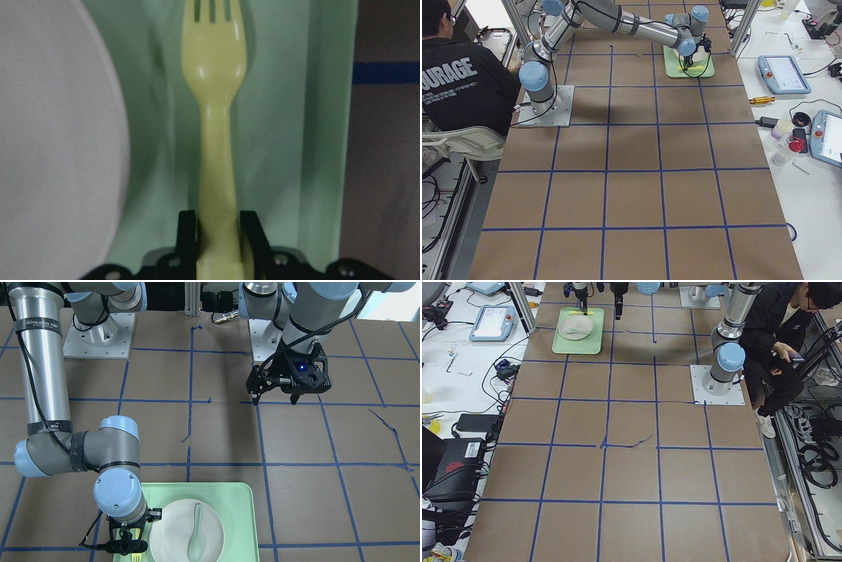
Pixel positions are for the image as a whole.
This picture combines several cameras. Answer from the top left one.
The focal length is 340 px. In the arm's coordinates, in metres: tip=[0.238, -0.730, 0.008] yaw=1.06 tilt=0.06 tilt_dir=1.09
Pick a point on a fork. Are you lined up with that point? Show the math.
Fork: at (214, 79)
Going straight down, the gripper lands at: (217, 233)
Offset right in the picture ≈ -0.001 m
Offset up in the picture ≈ 0.072 m
Picture right, in the arm's axes = (cos(yaw), sin(yaw)) = (cos(1.06), sin(1.06)) = (0.489, 0.872)
Picture up, in the arm's axes = (-sin(yaw), cos(yaw)) = (-0.872, 0.489)
Move = offset right · picture right + offset up · picture up = -0.001 · (0.489, 0.872) + 0.072 · (-0.872, 0.489) = (-0.063, 0.034) m
Goal = tip + move = (0.238, -0.730) + (-0.063, 0.034) = (0.175, -0.696) m
Length of the move = √((-0.063)² + 0.034²) = 0.072 m
Lined up (within 0.02 m)? 0.072 ≥ 0.02, so no
